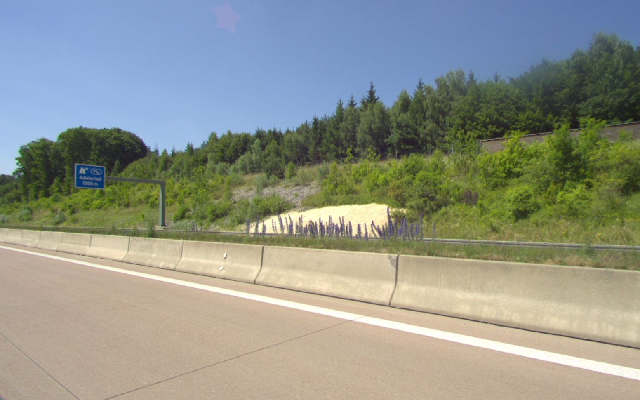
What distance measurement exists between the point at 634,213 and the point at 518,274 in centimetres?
2469

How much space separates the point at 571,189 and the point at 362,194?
68.4 feet

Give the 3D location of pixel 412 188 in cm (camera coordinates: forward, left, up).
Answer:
(3544, -799, 97)

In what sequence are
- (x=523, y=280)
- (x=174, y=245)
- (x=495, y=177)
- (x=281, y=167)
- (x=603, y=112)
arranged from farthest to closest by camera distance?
1. (x=281, y=167)
2. (x=603, y=112)
3. (x=495, y=177)
4. (x=174, y=245)
5. (x=523, y=280)

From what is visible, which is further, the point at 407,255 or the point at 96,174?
the point at 96,174

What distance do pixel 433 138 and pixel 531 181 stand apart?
35.6m

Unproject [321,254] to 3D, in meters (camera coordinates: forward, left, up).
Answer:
(7.87, -0.02, -1.01)

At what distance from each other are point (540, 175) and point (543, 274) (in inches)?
1183

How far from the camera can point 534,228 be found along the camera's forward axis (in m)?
26.4

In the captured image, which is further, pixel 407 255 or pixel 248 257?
pixel 248 257

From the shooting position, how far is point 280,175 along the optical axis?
67323mm

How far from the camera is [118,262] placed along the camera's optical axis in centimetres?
1374

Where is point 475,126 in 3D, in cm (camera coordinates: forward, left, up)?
(5918, -2254, 1035)

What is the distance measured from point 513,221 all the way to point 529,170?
21.0ft

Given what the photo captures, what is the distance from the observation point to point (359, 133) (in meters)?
74.8

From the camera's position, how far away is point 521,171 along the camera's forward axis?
33.8m

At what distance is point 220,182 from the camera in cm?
7493

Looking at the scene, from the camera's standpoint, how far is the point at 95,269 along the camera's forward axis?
40.1ft

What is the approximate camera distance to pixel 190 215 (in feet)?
206

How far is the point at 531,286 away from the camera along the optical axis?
207 inches

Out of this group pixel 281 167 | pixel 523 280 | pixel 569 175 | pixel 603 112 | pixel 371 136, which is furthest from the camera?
pixel 371 136

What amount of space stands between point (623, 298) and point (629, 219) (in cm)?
2431

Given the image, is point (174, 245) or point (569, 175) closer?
point (174, 245)
